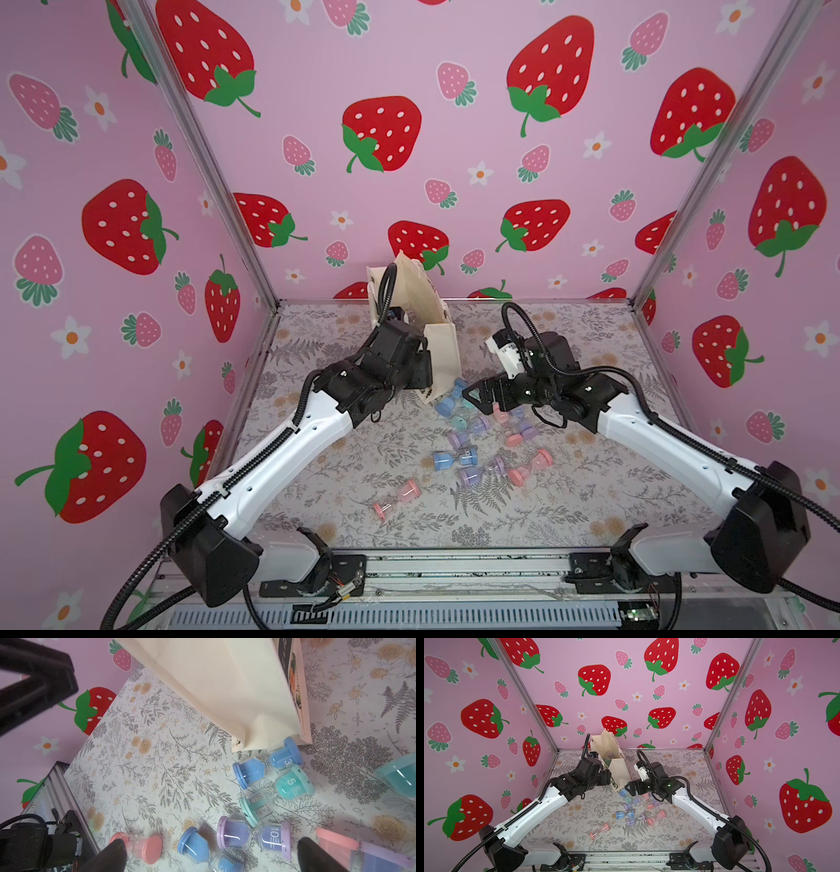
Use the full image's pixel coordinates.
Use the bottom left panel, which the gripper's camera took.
- What side-to-side motion aligns the claw with the purple hourglass near column 255, row 836?
(a) 66 millimeters to the left (b) 66 millimeters to the right
- (b) 66 millimeters to the right
- How far sideways must you move the gripper to be aligned with the blue hourglass near column 266, row 765?
(a) 89 millimeters to the left (b) 89 millimeters to the right
- (b) 89 millimeters to the right
- How far forward is the blue hourglass near column 266, row 765, measured from the fingertips along where the gripper points?
(a) 267 millimeters (b) 182 millimeters
- (b) 182 millimeters
- If we only count the gripper's forward direction, how far is the purple hourglass near column 255, row 836 from the fingertips?
(a) 117 millimeters (b) 239 millimeters (c) 57 millimeters (d) 488 millimeters
- (a) 117 millimeters
